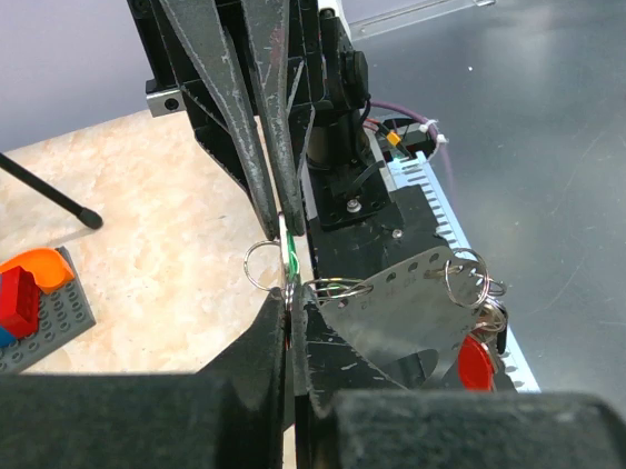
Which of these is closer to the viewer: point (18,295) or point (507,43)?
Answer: point (18,295)
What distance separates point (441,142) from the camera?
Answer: 49.7 centimetres
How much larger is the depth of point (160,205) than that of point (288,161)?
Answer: 39.1 centimetres
